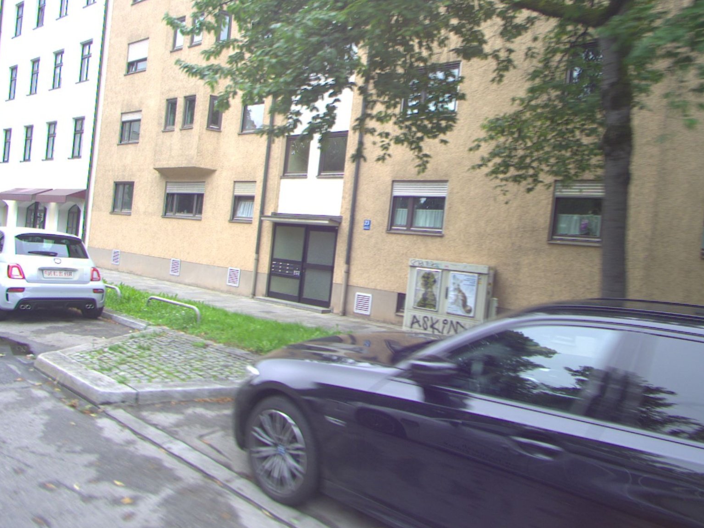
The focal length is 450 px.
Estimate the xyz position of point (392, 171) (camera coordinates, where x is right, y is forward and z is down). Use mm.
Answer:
(1039, 11648, -2275)

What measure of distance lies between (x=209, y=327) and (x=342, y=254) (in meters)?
5.26

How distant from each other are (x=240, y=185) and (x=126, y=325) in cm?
768

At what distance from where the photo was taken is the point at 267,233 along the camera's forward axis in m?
14.1

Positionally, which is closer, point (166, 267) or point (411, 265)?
point (411, 265)

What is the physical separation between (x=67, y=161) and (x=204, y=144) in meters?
10.6

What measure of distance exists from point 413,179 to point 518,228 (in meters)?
2.92

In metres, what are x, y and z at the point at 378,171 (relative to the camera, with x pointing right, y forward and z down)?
(0.69, 11.89, -2.33)

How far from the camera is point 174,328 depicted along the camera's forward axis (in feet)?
25.2

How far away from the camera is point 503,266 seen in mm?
9822

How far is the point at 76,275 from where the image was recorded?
804cm

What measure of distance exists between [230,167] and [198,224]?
7.69ft

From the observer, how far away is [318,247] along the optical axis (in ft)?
42.7

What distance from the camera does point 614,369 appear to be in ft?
10.3

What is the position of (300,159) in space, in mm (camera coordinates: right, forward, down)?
(-1623, 14698, -3194)

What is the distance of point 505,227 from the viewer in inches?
388

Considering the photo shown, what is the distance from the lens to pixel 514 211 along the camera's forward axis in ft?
32.0

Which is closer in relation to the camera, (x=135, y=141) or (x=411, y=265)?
(x=411, y=265)

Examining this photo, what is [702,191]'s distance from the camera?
8.36 m

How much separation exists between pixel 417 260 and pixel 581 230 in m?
3.52

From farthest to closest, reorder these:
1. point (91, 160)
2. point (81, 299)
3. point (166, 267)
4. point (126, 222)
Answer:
point (91, 160) > point (126, 222) > point (166, 267) > point (81, 299)

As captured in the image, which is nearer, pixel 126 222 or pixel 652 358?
pixel 652 358

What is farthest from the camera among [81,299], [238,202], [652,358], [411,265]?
[238,202]
